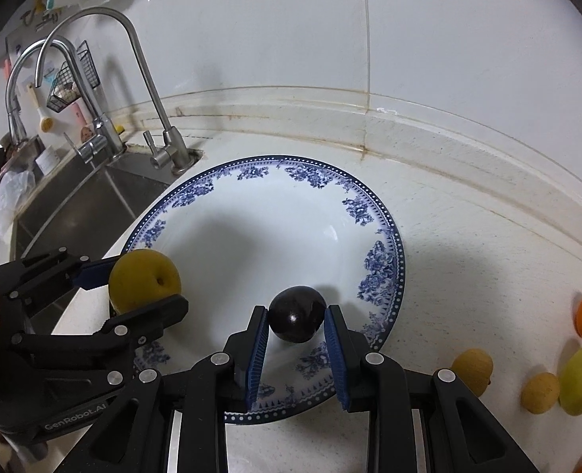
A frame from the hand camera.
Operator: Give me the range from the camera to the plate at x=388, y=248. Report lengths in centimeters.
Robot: It's roughly 14.8 centimetres from the lens.
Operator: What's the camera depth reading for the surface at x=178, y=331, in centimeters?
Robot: I'd say 13.7 centimetres.
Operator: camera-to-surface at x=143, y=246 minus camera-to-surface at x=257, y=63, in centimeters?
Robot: My estimate is -5.3 centimetres.
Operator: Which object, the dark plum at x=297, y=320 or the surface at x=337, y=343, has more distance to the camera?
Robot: The dark plum at x=297, y=320, by depth.
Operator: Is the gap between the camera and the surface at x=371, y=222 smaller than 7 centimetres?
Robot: nope
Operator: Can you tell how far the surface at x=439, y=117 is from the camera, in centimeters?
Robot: Approximately 18.0 centimetres.
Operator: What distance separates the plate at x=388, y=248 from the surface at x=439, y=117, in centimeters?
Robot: Estimated: 14.7 centimetres.
